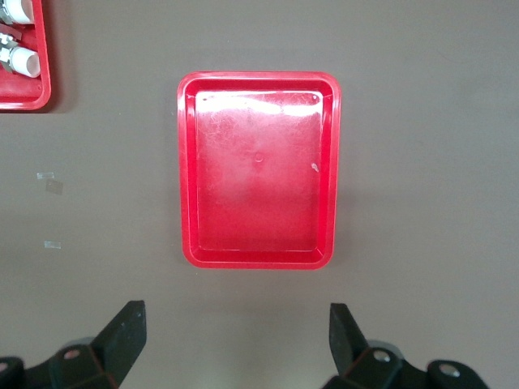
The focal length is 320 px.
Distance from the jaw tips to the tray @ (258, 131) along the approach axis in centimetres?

around 39.2 cm

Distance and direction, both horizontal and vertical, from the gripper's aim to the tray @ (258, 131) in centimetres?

right 0.9 cm, up 12.5 cm

